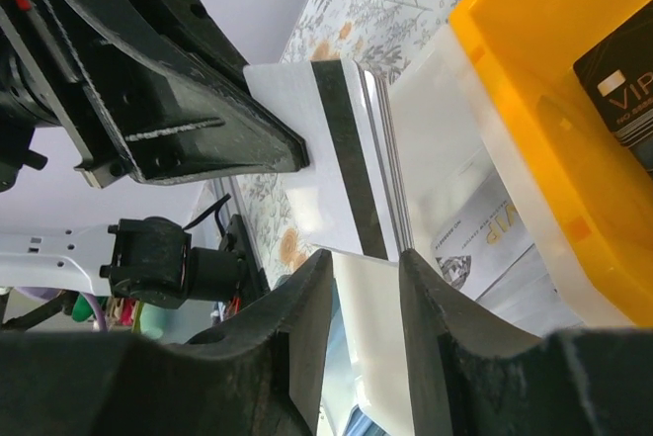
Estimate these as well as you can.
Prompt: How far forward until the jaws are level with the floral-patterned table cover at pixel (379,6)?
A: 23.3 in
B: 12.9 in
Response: B

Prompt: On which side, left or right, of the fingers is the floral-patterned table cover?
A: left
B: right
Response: B

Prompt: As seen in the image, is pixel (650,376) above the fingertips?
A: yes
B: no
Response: B

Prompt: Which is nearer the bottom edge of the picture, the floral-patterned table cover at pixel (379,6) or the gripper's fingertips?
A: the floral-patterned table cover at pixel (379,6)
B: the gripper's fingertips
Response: B

